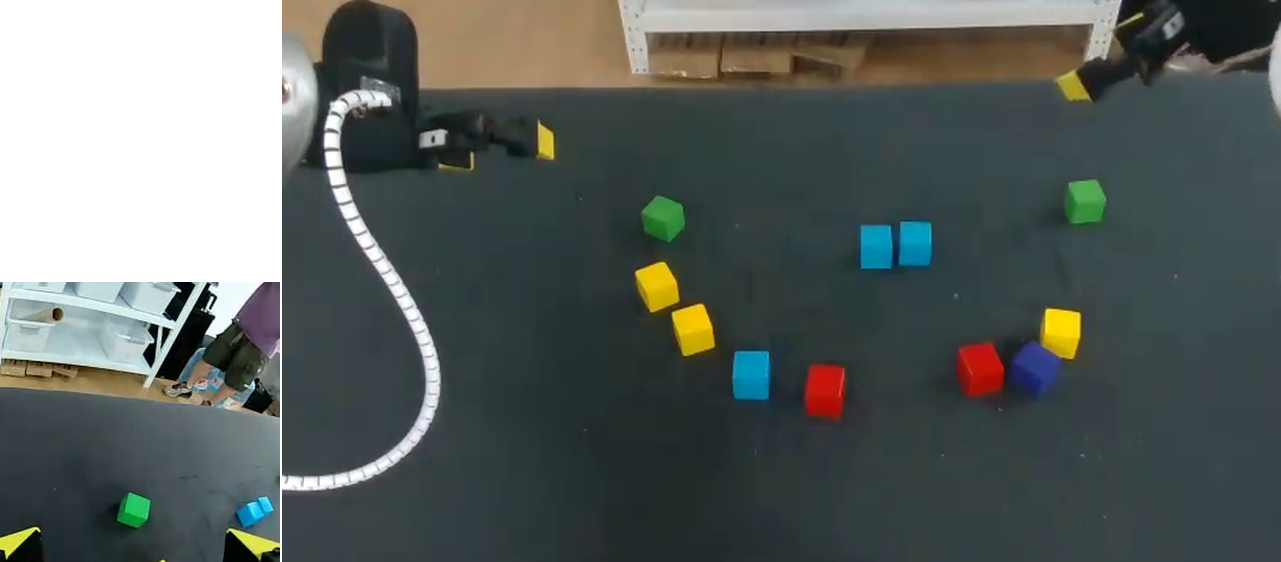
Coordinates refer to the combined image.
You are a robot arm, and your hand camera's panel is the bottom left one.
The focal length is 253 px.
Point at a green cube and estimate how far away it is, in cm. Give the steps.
Location: (133, 508)
Opposite edges: (118, 505), (149, 516)
Apparent span = √((149 - 118)² + (516 - 505)²) = 33 px
Real span ≈ 3.9 cm
Distance from the camera = focal length · real span / apparent span = 253 · 3.9 / 33 = 29.9 cm
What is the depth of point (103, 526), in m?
0.293
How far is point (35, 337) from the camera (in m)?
1.316
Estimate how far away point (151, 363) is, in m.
1.838
